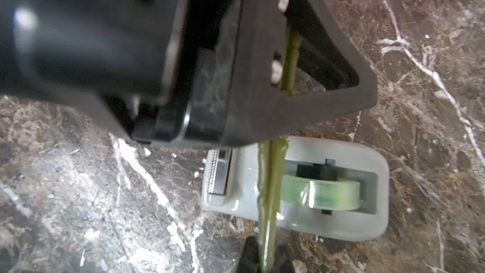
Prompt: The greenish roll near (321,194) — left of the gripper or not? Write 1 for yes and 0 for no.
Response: 0

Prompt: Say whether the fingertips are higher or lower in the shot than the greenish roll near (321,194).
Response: lower

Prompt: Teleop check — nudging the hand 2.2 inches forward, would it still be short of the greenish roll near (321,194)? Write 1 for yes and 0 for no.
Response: 0

